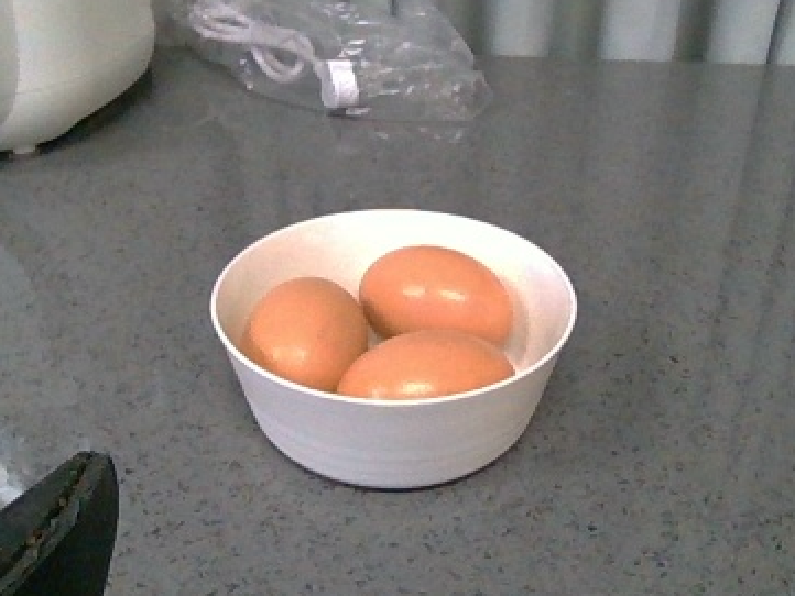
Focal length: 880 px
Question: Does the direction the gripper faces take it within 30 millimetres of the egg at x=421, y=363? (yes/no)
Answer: No

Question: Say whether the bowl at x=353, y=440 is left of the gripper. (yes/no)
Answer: Yes

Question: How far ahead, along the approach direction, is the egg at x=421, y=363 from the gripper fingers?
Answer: About 134 millimetres along the axis.

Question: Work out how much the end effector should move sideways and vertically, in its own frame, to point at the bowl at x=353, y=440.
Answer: Move 18 millimetres left and 93 millimetres down.

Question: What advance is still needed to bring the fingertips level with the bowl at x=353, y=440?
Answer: Close to 118 millimetres.

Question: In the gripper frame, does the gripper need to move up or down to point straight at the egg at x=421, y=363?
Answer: Move the gripper down.

